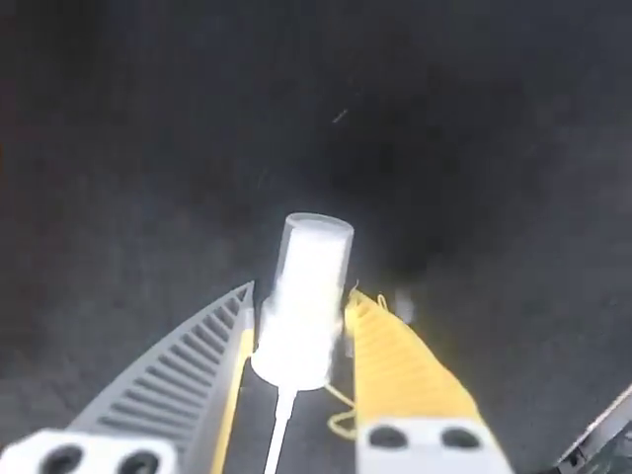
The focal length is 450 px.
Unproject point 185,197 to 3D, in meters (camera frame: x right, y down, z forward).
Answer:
(-0.036, -0.010, 0.134)

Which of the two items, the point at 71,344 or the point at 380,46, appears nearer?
the point at 380,46

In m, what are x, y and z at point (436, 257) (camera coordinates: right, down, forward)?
(0.042, 0.008, 0.143)

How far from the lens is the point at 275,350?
0.394 feet

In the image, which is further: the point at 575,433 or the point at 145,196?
the point at 575,433

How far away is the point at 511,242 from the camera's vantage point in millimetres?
141

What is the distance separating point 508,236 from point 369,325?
2.29 inches

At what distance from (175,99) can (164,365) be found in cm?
7.0

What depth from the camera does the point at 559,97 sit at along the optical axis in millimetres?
123

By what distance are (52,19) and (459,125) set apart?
11.1 centimetres

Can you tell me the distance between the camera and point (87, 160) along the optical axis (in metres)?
0.129

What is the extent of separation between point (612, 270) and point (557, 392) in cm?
5.3

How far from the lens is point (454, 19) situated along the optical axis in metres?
0.115

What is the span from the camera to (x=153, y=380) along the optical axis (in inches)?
3.59

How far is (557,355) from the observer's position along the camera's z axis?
16.0 cm

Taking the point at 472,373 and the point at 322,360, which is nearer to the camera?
the point at 322,360

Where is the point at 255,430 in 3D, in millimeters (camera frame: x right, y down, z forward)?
(-19, 77, 176)

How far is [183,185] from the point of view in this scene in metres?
0.132

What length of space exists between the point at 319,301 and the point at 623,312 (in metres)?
0.112

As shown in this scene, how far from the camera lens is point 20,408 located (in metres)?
0.171

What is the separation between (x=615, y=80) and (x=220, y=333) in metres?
0.124
